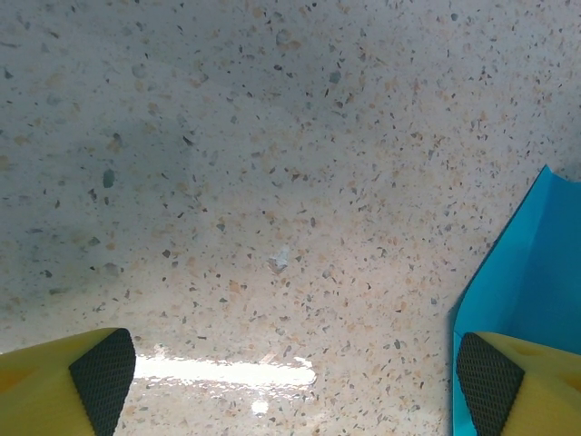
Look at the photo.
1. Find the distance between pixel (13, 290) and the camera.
Around 10.2 cm.
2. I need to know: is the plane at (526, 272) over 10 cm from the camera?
yes
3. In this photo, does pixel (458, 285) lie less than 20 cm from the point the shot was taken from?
yes
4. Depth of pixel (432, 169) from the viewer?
It's 15.4 cm away.
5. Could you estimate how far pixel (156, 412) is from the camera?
It's about 12.4 cm away.
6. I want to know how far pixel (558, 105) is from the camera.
About 17.8 cm.
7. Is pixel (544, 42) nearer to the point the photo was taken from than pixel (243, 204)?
no
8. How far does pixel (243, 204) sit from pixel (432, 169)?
~8.5 cm
